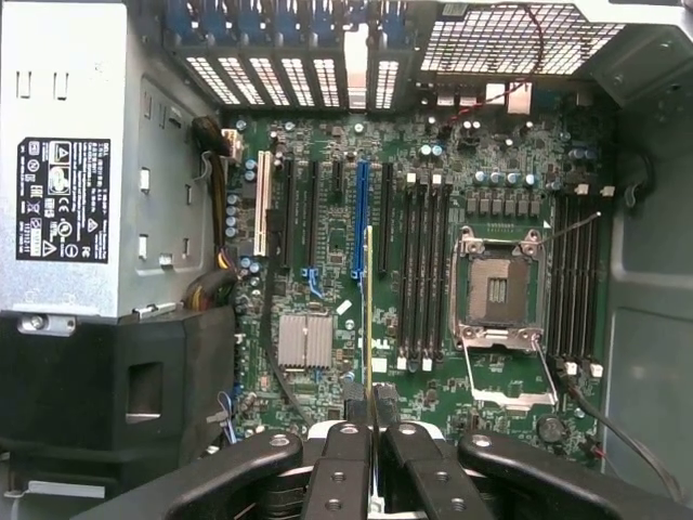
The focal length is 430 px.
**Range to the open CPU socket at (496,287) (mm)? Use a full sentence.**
From where the picture was taken, the open CPU socket at (496,287) is about 353 mm away.

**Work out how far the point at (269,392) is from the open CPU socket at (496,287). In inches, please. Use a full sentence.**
The direct distance between the point at (269,392) and the open CPU socket at (496,287) works out to 8.3 in.

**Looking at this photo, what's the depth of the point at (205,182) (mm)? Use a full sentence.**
The point at (205,182) appears at a camera distance of 335 mm.

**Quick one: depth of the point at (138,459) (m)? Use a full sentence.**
The estimated depth of the point at (138,459) from the camera is 0.233 m.

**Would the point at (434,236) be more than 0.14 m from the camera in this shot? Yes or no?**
Yes

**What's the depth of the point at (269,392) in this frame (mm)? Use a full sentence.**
The point at (269,392) has a depth from the camera of 365 mm.

